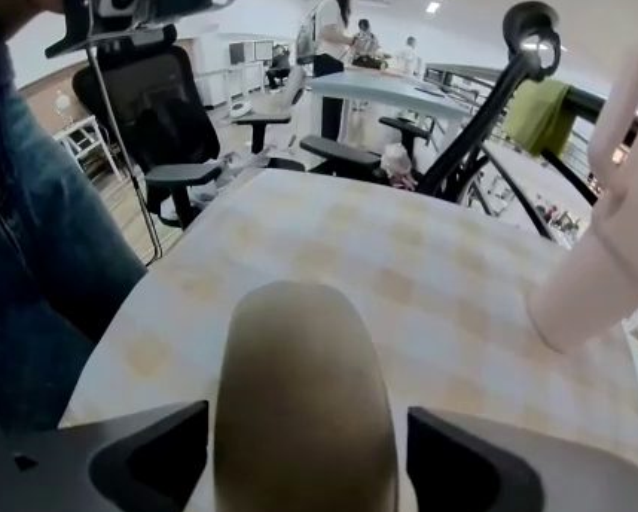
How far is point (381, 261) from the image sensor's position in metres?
0.20

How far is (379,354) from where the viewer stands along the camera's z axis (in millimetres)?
139

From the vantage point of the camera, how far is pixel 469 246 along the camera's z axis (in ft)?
0.74

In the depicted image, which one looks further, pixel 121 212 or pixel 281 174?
pixel 121 212

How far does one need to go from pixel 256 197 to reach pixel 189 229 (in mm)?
84

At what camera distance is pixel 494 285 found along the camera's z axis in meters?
0.19

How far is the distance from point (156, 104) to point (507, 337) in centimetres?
104.0

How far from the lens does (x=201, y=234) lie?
209mm

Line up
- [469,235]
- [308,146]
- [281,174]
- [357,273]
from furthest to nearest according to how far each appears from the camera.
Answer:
[308,146], [281,174], [469,235], [357,273]

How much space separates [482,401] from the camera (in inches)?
4.63

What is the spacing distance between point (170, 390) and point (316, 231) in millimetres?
180

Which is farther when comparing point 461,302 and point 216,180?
point 216,180

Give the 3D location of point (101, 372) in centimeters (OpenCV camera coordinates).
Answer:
(-16.2, 8.1, 10.9)

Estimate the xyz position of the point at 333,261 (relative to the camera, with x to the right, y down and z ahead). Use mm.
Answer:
(13, 4, 193)

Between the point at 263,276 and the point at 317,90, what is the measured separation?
1.06 metres

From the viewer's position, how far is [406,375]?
5.10 inches

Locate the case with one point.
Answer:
(304, 404)

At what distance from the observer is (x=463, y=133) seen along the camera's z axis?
18.34 inches
